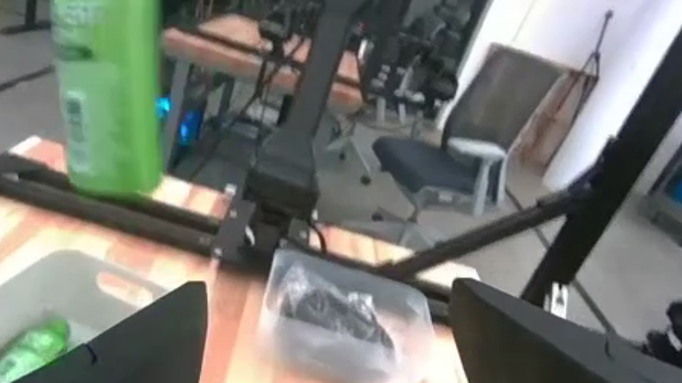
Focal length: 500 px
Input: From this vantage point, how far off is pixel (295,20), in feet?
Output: 5.9
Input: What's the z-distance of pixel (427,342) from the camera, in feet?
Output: 1.7
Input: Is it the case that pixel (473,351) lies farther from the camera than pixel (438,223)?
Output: no
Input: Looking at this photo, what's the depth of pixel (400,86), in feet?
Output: 7.2
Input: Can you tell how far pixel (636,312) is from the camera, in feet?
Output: 9.5
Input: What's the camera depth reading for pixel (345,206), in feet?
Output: 9.5
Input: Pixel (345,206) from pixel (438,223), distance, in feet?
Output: 1.7
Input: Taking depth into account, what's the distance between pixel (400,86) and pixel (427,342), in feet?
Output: 5.9
